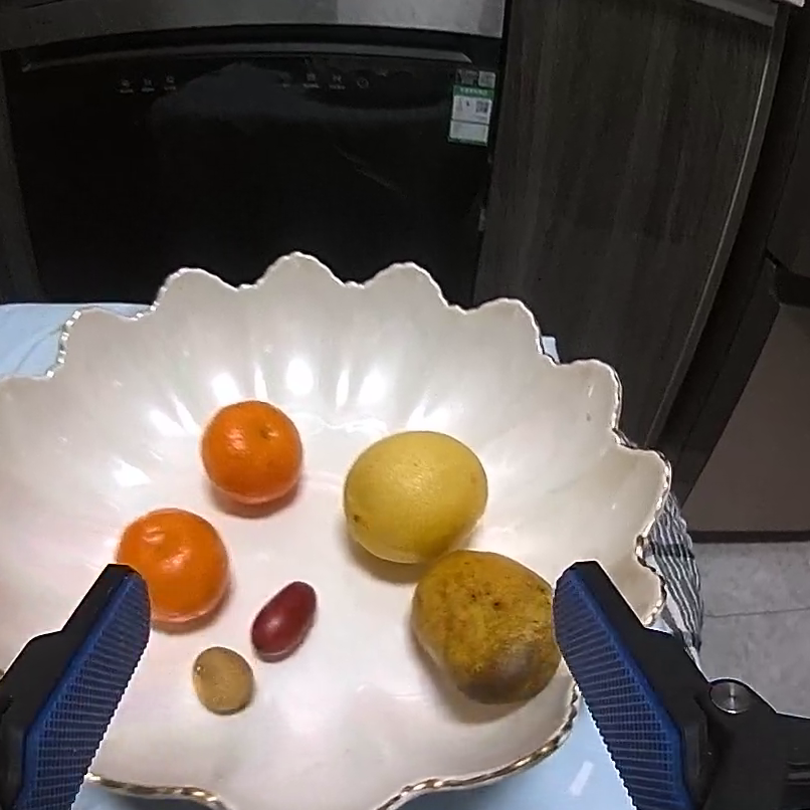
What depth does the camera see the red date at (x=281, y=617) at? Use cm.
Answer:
Maybe 22.2 cm.
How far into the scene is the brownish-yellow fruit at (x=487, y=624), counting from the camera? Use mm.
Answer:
About 190 mm from the camera.
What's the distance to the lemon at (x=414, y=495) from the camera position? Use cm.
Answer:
23.1 cm, roughly.
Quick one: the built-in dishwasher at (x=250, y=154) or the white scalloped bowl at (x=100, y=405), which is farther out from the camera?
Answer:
Looks like the built-in dishwasher.
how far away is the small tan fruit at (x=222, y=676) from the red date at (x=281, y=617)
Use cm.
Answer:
Straight line: 3.4 cm.
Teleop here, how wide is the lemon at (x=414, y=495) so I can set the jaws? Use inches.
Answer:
2.3 in, roughly.
